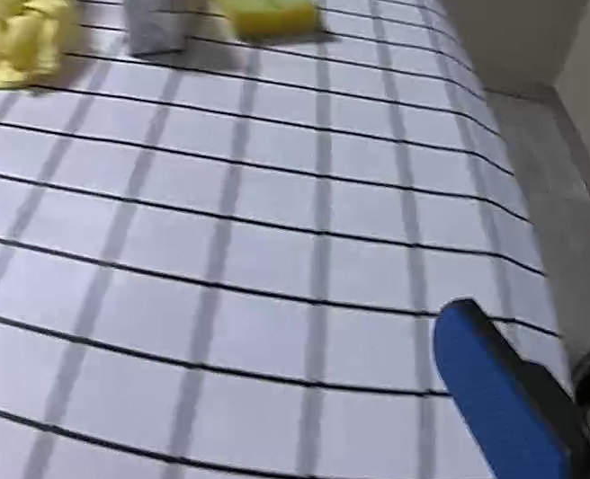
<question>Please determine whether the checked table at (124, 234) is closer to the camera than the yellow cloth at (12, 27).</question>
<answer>yes</answer>
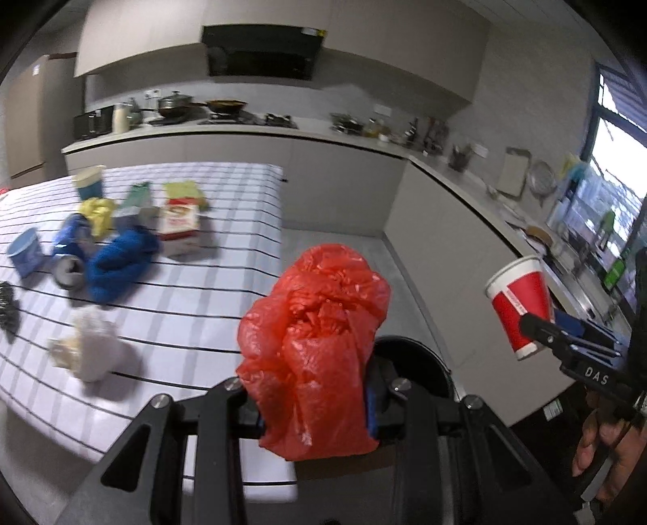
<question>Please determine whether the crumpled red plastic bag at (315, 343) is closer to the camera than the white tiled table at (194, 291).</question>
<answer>yes</answer>
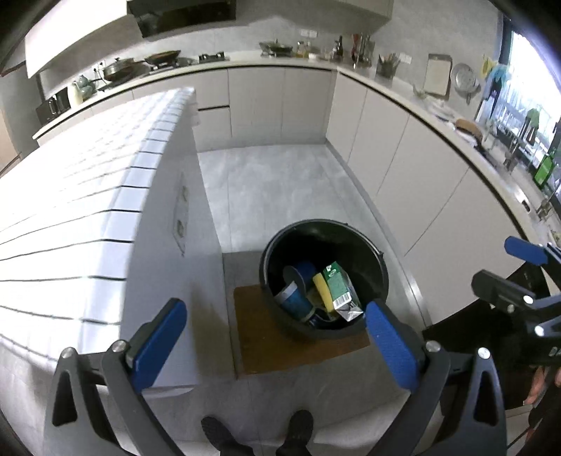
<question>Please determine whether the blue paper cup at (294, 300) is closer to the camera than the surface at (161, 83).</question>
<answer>yes</answer>
